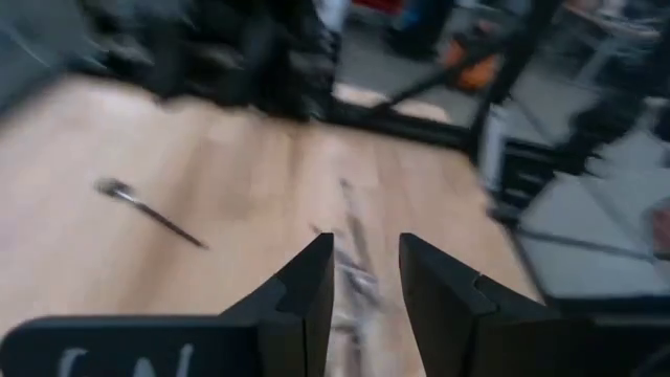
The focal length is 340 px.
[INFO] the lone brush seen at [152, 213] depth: 39.2 cm
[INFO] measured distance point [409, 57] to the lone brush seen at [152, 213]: 371.1 cm
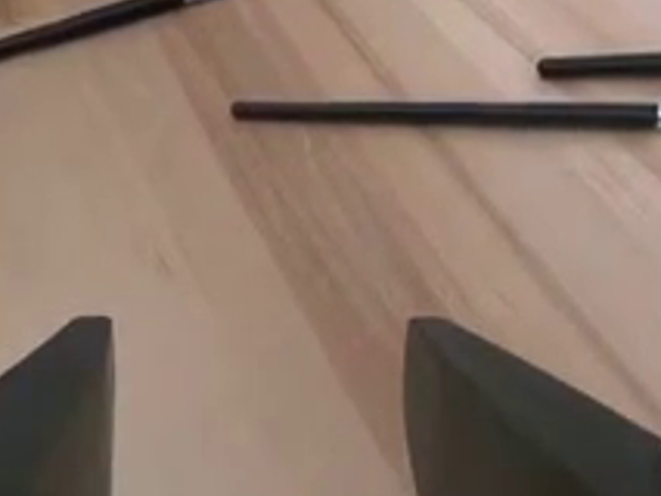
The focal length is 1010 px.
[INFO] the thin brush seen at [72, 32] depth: 29.3 cm
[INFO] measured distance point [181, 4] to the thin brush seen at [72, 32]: 3.4 cm
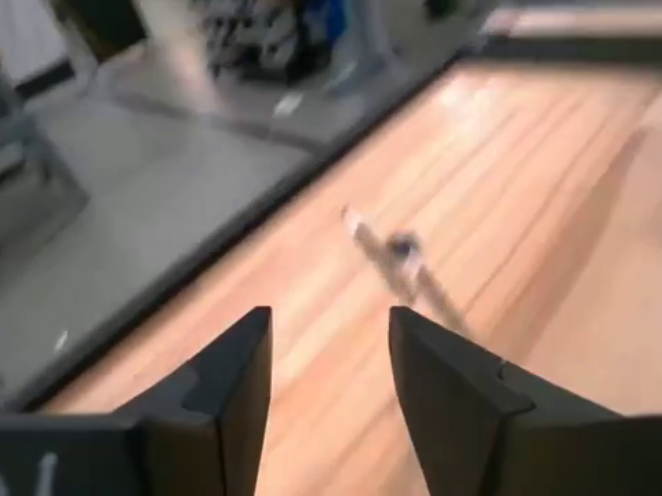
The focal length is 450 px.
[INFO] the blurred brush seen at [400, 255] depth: 39.4 cm
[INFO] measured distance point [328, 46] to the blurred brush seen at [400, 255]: 309.8 cm
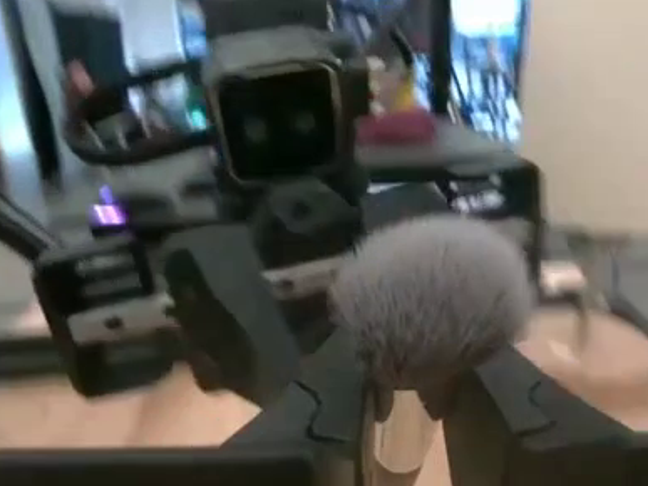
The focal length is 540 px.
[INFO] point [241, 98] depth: 18.3 cm
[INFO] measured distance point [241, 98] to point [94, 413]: 42.4 cm
